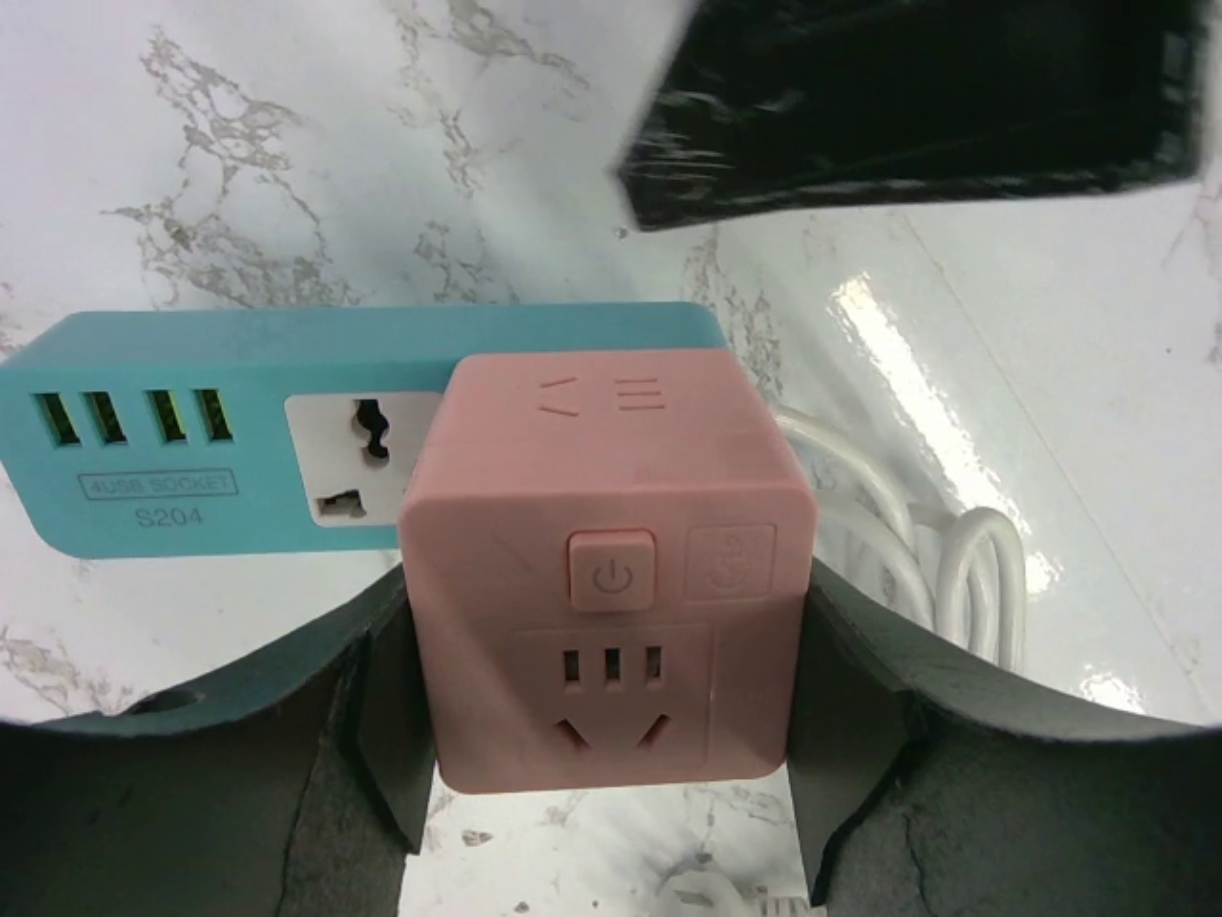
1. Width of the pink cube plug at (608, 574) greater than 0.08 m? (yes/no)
no
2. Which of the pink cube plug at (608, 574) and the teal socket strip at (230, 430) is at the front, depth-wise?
pink cube plug
